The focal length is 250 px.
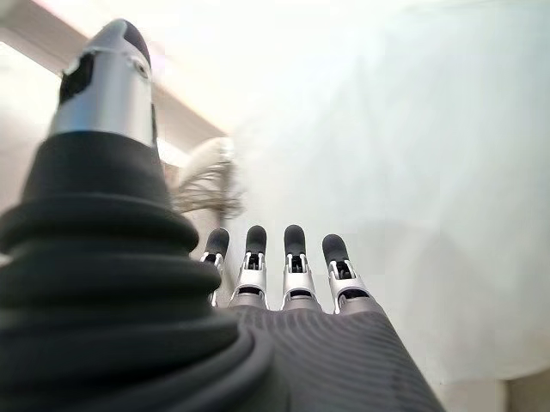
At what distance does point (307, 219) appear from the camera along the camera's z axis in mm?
501

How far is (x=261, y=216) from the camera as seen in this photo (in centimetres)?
64.4

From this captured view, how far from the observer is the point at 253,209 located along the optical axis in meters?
0.696
